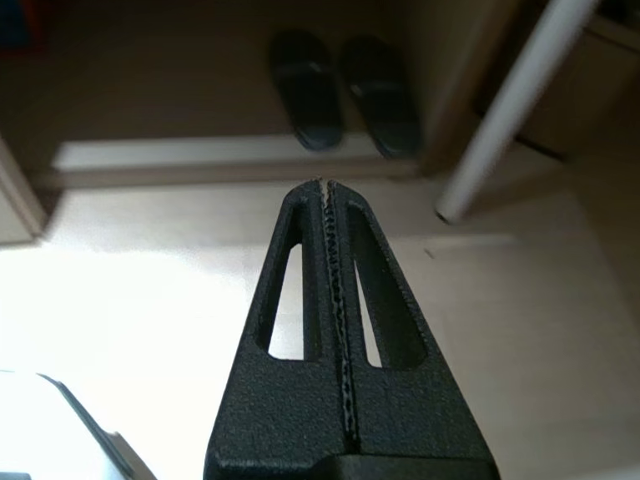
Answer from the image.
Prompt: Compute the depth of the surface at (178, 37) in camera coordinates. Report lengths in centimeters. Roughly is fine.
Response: It's 101 cm away.

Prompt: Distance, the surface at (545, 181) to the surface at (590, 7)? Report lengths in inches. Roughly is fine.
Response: Close to 19 in.

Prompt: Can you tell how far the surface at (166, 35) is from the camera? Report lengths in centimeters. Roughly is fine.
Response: 101 cm, roughly.

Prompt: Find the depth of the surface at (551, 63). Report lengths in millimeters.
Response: 658 mm.

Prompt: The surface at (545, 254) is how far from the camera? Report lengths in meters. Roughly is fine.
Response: About 0.97 m from the camera.

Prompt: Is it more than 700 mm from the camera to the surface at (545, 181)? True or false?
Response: true

